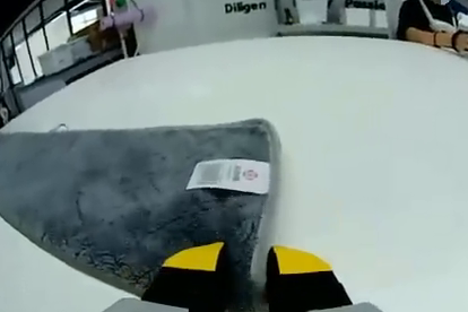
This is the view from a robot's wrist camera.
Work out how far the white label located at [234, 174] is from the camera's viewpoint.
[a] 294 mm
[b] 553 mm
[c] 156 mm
c

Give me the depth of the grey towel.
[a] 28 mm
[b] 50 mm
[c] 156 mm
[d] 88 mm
c

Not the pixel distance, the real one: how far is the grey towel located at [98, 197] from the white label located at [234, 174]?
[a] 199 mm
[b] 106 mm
b

